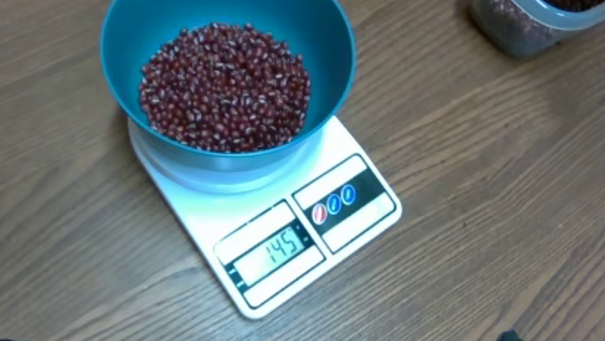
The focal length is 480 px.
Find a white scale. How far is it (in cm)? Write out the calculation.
Position in the image: (281, 219)
Endpoints: (185, 226), (340, 123)
Span in pixels = √((340 − 185)² + (226 − 123)²) = 186 px
Physical span ≈ 15.0 cm
Distance from the camera = focal length × physical span ÷ span in pixels = 480 × 15.0 ÷ 186 = 38.7 cm
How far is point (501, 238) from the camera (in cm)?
39.2
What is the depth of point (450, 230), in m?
0.390
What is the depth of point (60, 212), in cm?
36.3
